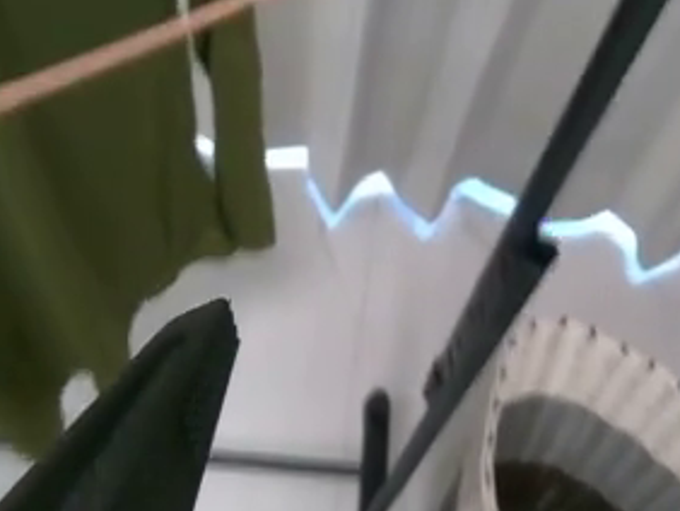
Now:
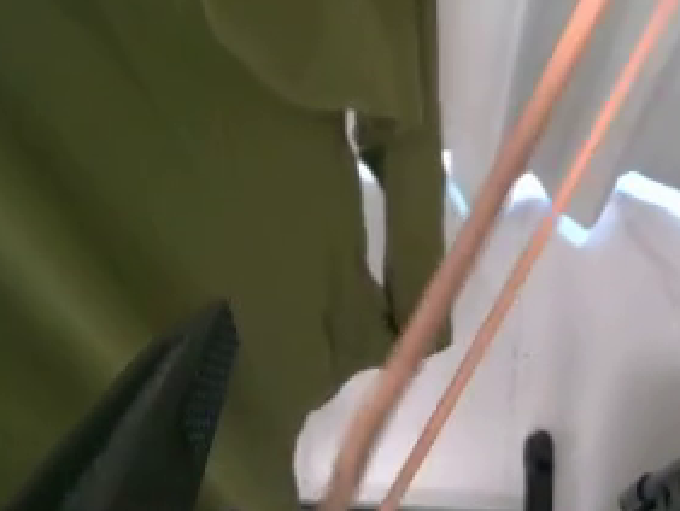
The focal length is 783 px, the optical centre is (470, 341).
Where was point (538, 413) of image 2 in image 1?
[379, 375]
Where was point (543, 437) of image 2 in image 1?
[381, 395]
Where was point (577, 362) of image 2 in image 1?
[417, 336]
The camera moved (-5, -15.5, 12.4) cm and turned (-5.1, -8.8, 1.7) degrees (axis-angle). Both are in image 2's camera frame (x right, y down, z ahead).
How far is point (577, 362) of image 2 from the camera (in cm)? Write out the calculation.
In image 1: (417, 336)
Lens distortion: small
With the camera's turn undone = (417, 336) rotated by (5.1, 8.8, -1.7) degrees = (536, 266)
Disparity in y = 266 - 362 = -96 px
Pixels from centre = 266 - 341 = -75 px
Depth = (focal length * move down - pixels from centre * move ahead) / disparity = (783 * (-15.5) - (-75) * 12.4) / (-96) = (-12136.5 - (-930)) / (-96) = -11206.5 / (-96) = 116.7 cm
